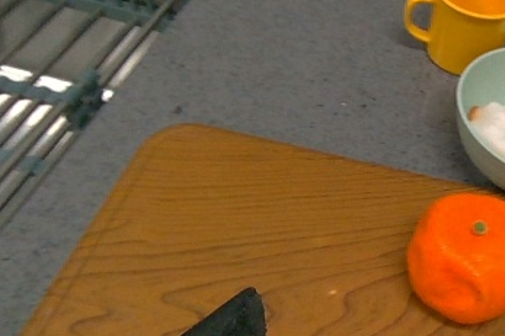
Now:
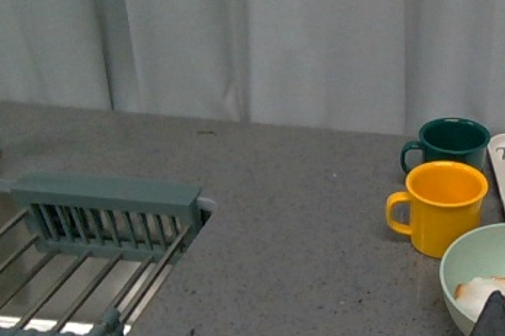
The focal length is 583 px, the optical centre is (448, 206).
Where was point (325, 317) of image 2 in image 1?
[324, 117]
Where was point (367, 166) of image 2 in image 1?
out of view
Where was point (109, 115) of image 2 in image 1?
out of view
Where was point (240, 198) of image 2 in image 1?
out of view
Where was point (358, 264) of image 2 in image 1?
[366, 65]
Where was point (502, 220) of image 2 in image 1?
out of view
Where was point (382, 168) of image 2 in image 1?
out of view
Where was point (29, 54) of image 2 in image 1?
out of view
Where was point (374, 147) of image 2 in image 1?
out of view
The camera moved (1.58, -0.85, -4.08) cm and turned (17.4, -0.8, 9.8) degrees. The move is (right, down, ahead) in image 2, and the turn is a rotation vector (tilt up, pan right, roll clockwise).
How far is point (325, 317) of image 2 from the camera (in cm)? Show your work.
Match in image 1: (324, 117)
Lens distortion: small
Corrected for the turn = (324, 117) rotated by (-17.4, 0.8, -9.8) degrees = (334, 316)
Shift in x = 334 - 325 = 9 px, too small to triangulate
Estimated depth ~ 48.5 cm
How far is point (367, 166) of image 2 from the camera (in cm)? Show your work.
Match in image 1: out of view, so can't triangulate
Estimated depth ~ 70.4 cm
